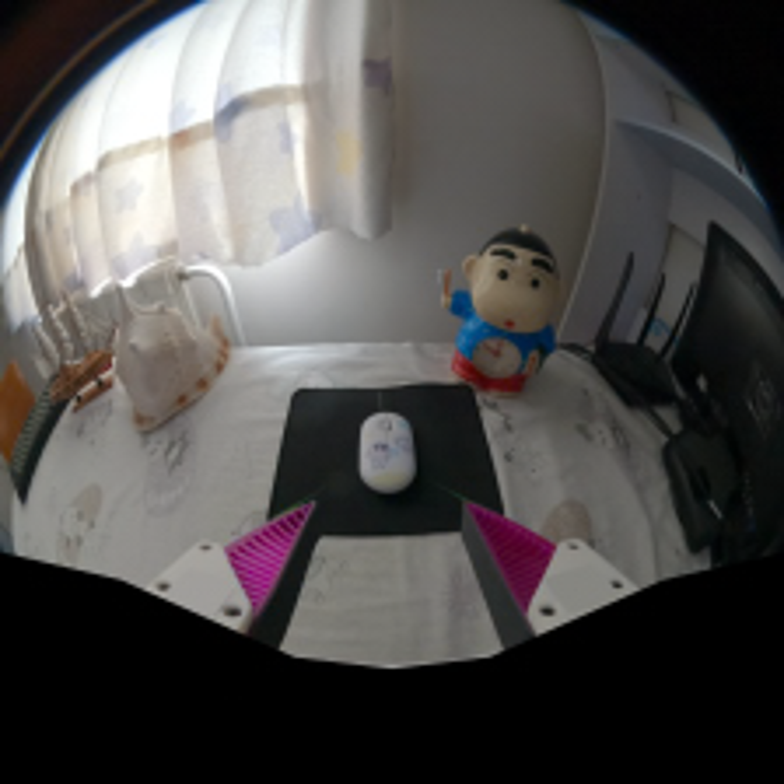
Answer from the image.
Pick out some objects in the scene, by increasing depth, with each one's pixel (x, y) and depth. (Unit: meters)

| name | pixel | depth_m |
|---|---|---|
| cartoon boy figurine | [509, 299] | 0.301 |
| white computer mouse | [386, 439] | 0.331 |
| black mouse pad | [316, 463] | 0.333 |
| white patterned tablecloth | [302, 376] | 0.431 |

